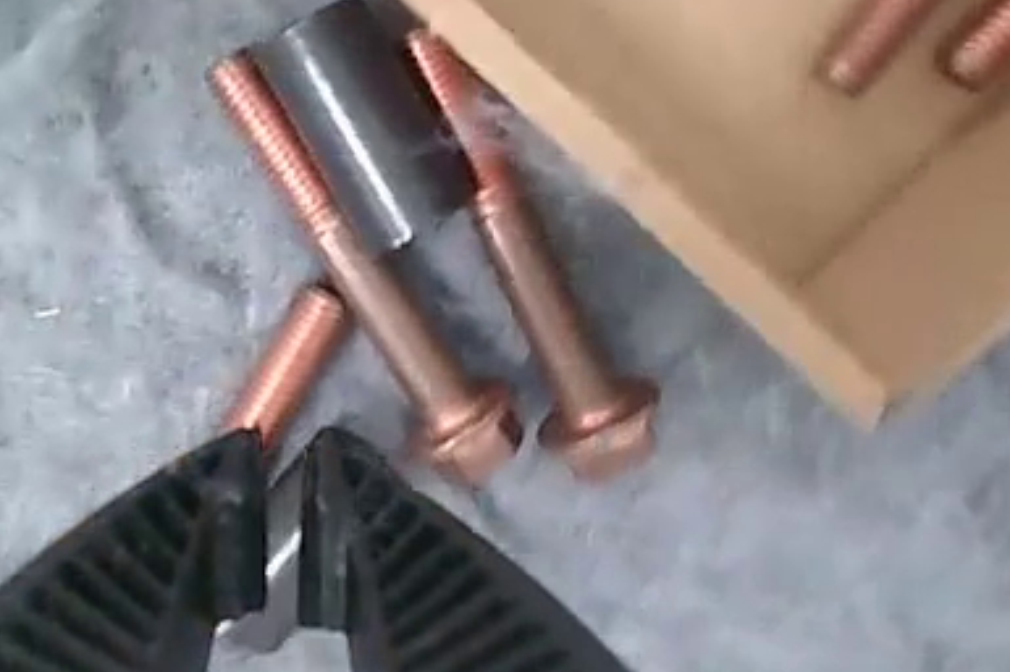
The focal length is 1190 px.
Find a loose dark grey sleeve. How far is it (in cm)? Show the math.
Position in the image: (352, 122)
Endpoints: (307, 17), (435, 228)
Apparent span = √((435 - 307)² + (228 - 17)²) = 247 px
Real span ≈ 3.6 cm
Depth = focal length · real span / apparent span = 1190 · 3.6 / 247 = 17.3 cm
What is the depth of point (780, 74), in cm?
18.9
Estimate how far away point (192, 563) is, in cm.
10.9
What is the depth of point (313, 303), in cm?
18.7
